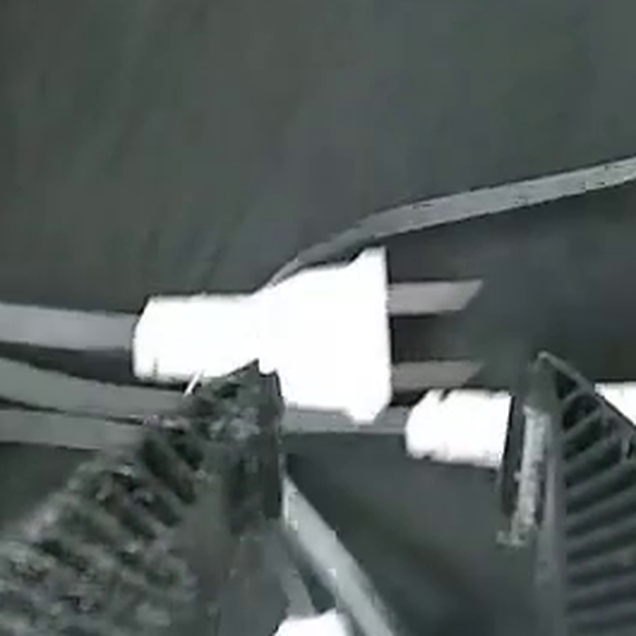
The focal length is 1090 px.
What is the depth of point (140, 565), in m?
0.098
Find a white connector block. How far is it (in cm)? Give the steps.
Position in the image: (318, 327)
Endpoints: (135, 336), (387, 336)
Size in the image = 387 - 135 = 252 px
Actual size ≈ 4.1 cm
Depth = focal length × actual size / size in the image = 1090 × 4.1 / 252 = 17.7 cm
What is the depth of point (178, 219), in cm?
18.1
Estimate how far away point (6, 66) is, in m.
0.183
